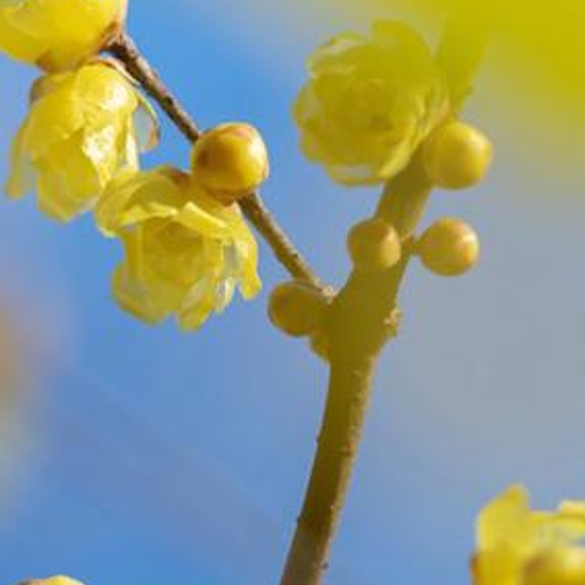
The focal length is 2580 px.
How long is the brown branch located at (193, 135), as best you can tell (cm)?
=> About 4.1 centimetres, I think.
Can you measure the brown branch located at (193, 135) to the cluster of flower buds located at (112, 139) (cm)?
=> Just about 1.3 centimetres.
